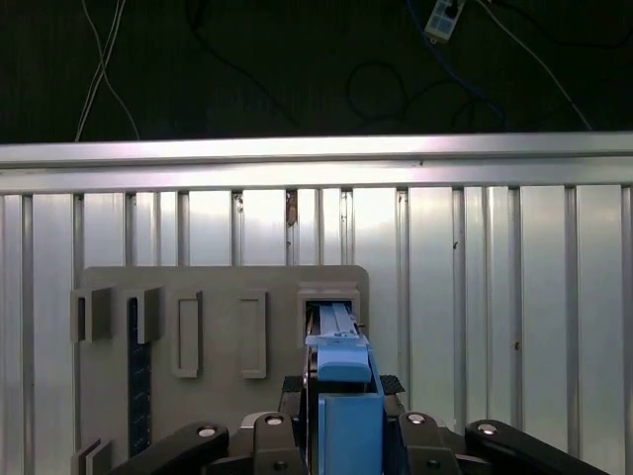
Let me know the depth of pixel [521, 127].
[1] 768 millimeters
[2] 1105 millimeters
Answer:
[2]
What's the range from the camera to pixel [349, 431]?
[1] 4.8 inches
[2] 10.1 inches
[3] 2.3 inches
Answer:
[1]
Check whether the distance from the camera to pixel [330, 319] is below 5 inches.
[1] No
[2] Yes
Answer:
[1]
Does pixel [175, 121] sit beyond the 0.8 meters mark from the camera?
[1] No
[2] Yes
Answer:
[2]
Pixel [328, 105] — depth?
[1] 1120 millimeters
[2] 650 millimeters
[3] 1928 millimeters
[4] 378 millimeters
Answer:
[1]
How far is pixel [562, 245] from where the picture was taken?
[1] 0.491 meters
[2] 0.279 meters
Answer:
[2]
